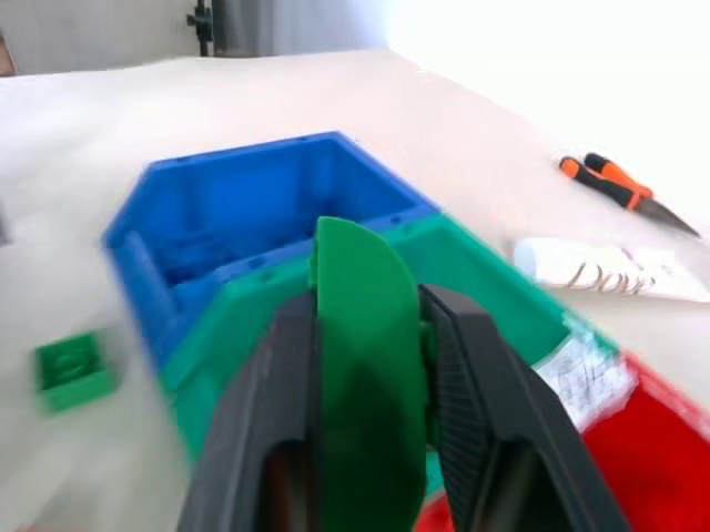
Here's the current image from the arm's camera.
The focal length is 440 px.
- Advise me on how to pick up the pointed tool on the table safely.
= Grip its handles, away from the tip.
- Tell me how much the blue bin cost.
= I can't tell the blue bin's price from a photo.
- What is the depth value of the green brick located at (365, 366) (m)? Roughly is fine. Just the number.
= 0.08
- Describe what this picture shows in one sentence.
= A dark two-fingered gripper holds a green object with a rounded top above blue, green and red bins on a pale table, with a small green block to the left and a white tube and a black-and-orange-handled tool to the right.
